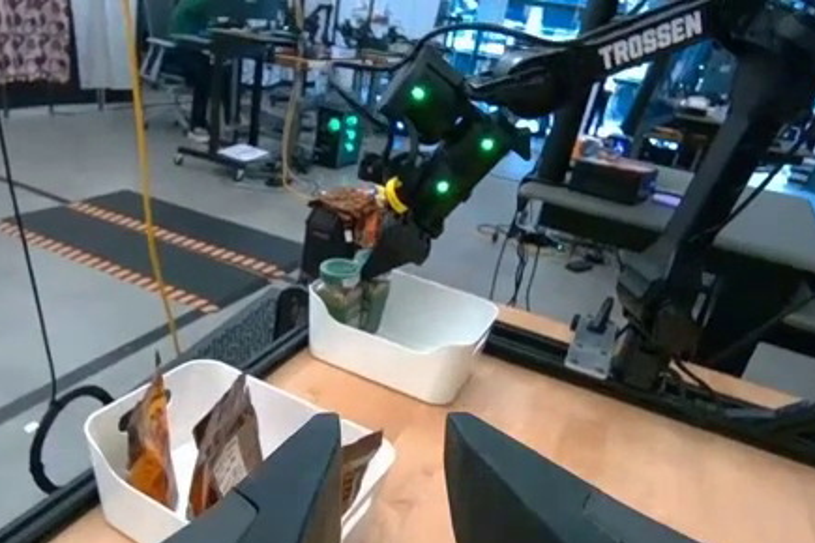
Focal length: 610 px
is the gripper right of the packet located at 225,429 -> yes
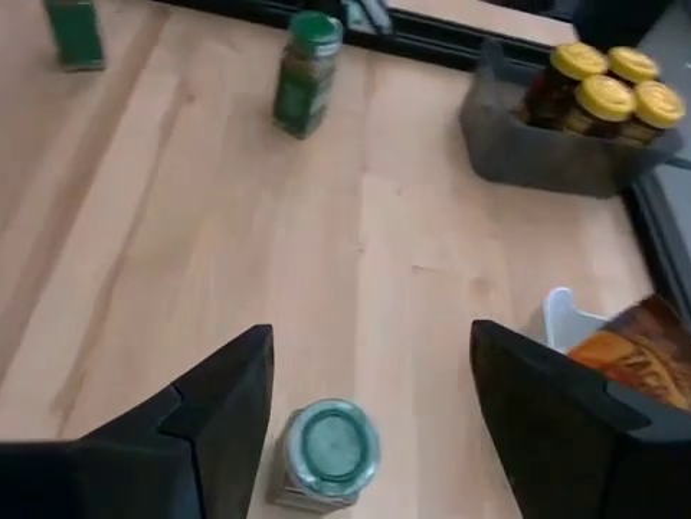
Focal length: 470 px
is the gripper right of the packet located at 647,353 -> no
